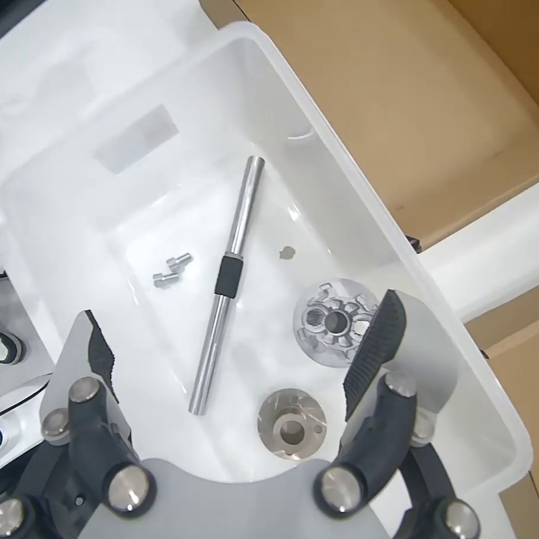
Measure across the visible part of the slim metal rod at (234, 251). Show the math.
Physical size ≈ 22.8 cm
Edges: (194, 414), (258, 157)
Size in the image = √((258 - 194)² + (414 - 157)²) = 265 px
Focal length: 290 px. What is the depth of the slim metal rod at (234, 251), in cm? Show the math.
Distance = focal length · physical size / size in the image = 290 · 22.8 / 265 = 25.0 cm
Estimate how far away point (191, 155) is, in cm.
24.6
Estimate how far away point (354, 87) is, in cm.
25.5
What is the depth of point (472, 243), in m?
0.24
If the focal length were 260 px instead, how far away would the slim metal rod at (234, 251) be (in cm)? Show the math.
Distance = focal length · physical size / size in the image = 260 · 22.8 / 265 = 22.4 cm
